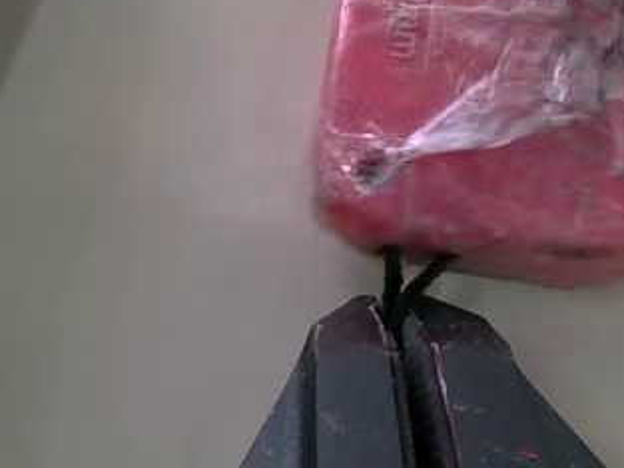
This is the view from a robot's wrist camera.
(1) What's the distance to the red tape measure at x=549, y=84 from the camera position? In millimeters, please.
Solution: 96 millimetres
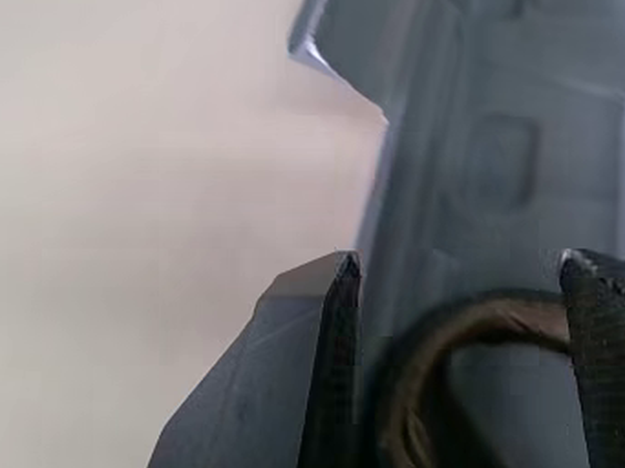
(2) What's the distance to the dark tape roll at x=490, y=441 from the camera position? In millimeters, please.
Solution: 107 millimetres
